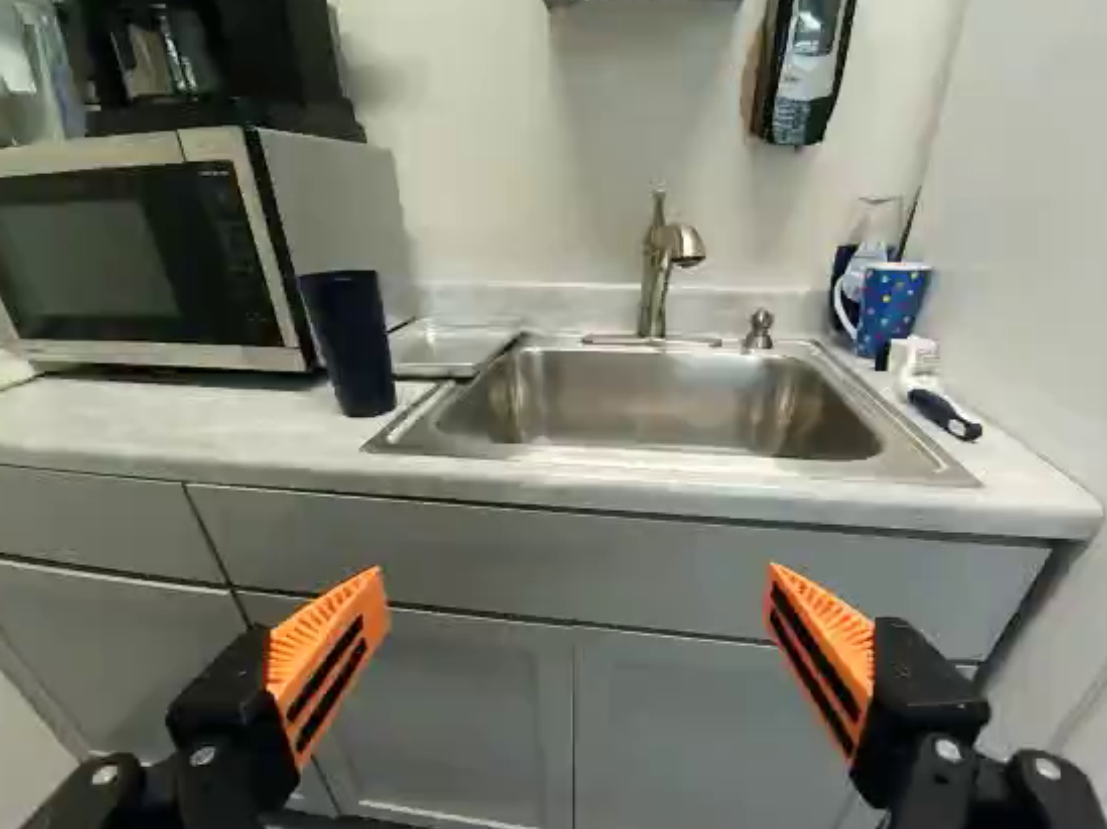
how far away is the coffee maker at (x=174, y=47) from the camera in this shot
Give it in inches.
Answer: 23.4in
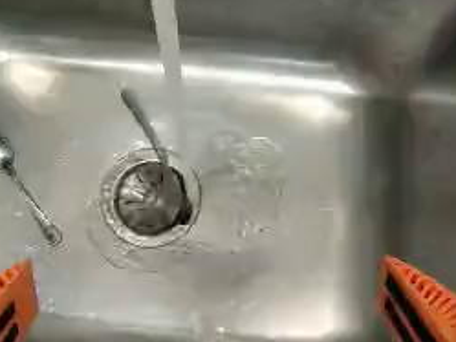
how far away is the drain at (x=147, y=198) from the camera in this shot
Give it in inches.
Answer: 19.7in
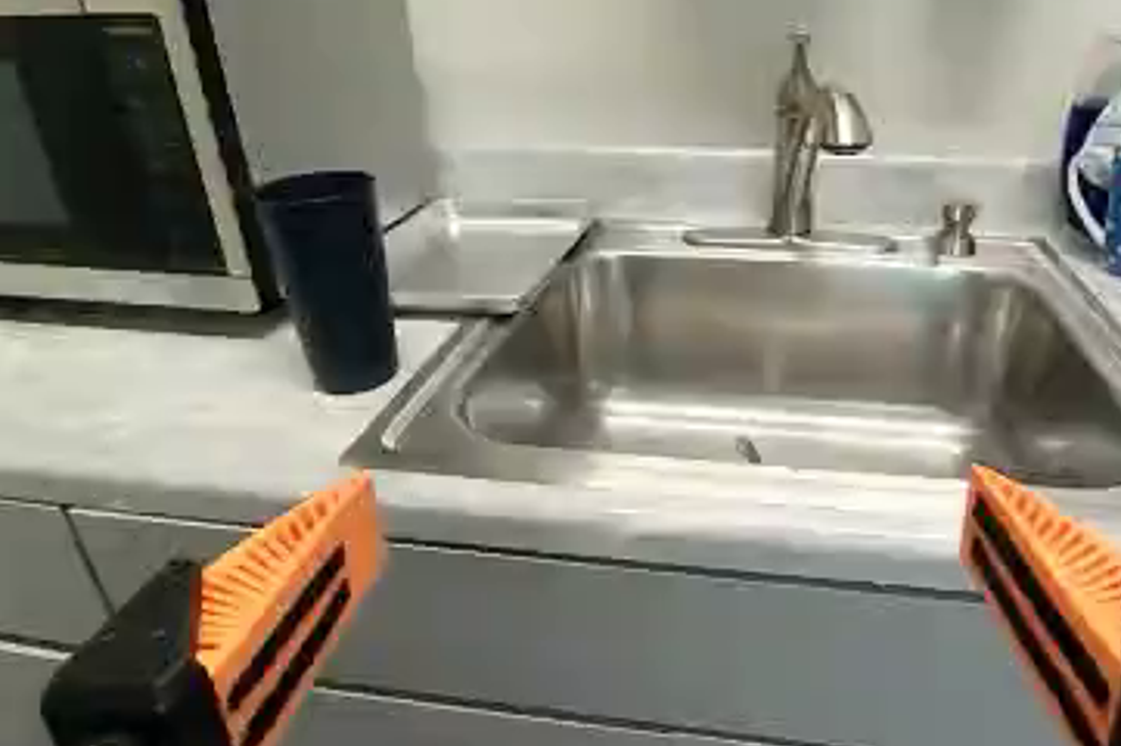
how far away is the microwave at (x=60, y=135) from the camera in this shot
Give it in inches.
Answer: 24.2in
